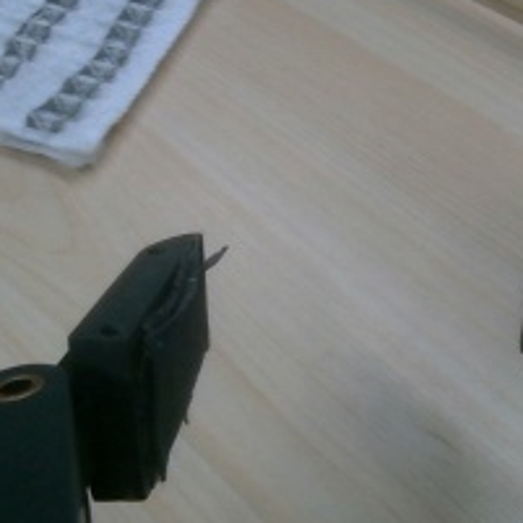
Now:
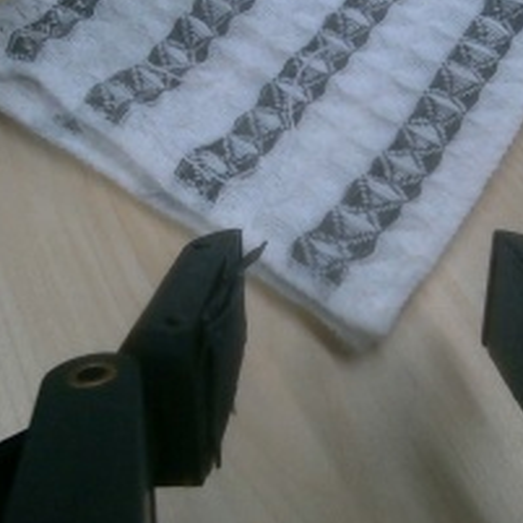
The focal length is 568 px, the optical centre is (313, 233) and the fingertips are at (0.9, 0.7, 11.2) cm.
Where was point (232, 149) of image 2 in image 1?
out of view
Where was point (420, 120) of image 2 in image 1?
[114, 39]
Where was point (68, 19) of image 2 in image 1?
out of view
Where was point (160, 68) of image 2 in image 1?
out of view
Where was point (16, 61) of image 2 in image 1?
out of view
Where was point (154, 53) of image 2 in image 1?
out of view
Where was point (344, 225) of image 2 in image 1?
[62, 103]
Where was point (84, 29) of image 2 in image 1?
out of view
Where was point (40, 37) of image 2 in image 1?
out of view
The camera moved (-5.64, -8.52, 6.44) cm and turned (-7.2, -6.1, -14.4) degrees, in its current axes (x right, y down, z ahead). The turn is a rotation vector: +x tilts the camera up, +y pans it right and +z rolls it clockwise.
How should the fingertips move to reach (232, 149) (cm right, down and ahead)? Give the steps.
Match in image 1: out of view, so can't triangulate
Depth ≈ 13.9 cm
Right of the camera = (x - centre x) * depth / focal length = (232 - 313) * 13.9 / 568 = -2.0 cm
Down from the camera = (y - centre y) * depth / focal length = (149 - 233) * 13.9 / 568 = -2.1 cm
From the fingertips = (right, down, depth) - fingertips = (-2.0, -2.1, 13.9) - (0.9, 0.7, 11.2) = (-2.9, -2.8, 2.7) cm
If I closed now, would that point be between the fingertips? no
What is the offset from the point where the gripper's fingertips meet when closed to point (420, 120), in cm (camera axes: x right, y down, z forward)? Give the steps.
Match in image 1: (114, 39)
Lens distortion: small
With the camera's turn undone = (114, 39) rotated by (7.2, 6.1, 14.4) degrees = (234, -76)
Disparity in y = -76 - 120 = -196 px
Pixels from centre = -76 - 233 = -309 px
Depth = (focal length * move down - pixels from centre * move ahead) / disparity = (568 * (-8.52) - (-309) * 6.44) / (-196) = (-4839.36 - (-1989.96)) / (-196) = -2849.4 / (-196) = 14.5 cm
Right of the camera = (x - centre x) * depth / focal length = (420 - 313) * 14.5 / 568 = 2.7 cm
Down from the camera = (y - centre y) * depth / focal length = (120 - 233) * 14.5 / 568 = -2.9 cm
From the fingertips = (right, down, depth) - fingertips = (2.7, -2.9, 14.5) - (0.9, 0.7, 11.2) = (1.8, -3.6, 3.3) cm
If I closed now, would that point be between the fingertips? no
